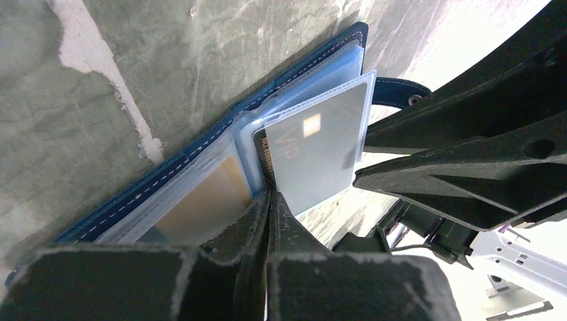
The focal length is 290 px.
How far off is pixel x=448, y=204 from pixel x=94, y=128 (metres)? 0.169
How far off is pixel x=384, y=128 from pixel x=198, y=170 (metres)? 0.109
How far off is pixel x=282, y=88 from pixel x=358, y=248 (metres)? 0.280
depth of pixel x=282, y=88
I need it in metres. 0.113
